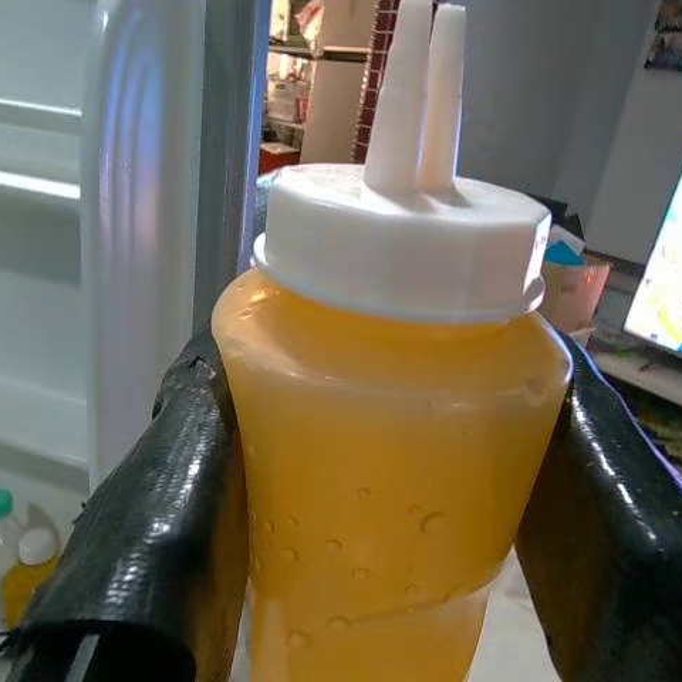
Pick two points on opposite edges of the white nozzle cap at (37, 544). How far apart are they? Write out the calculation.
Real size: about 3.2 cm
Edges: (37, 529), (37, 564)
Apparent size = 564 - 529 = 35 px
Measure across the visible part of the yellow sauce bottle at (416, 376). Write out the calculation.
Real size: about 4.2 cm
Edges: (233, 397), (568, 360)
Apparent size = sqrt((568 - 233)^2 + (397 - 360)^2) = 337 px
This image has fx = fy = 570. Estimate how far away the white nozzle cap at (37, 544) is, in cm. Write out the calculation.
Distance = focal length * real size / apparent size = 570 * 3.2 / 35 = 52.1 cm
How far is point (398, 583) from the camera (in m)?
0.076
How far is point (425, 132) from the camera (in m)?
0.067
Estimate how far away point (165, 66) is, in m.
0.314
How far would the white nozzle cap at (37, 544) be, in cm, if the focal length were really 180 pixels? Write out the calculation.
Distance = focal length * real size / apparent size = 180 * 3.2 / 35 = 16.5 cm
